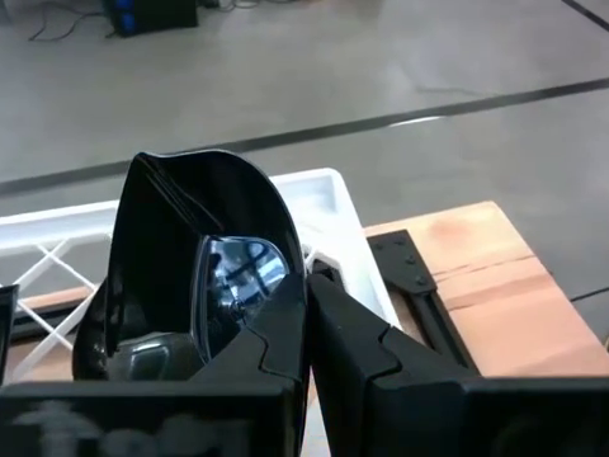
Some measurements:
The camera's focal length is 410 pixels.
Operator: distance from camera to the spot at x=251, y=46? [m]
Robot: 2.26m
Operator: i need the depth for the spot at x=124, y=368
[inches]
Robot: 5in
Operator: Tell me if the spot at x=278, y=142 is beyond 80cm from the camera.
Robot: yes
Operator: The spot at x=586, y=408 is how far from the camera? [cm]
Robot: 4cm
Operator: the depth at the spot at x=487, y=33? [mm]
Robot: 2361mm
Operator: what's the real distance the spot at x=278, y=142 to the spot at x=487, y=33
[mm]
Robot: 1467mm
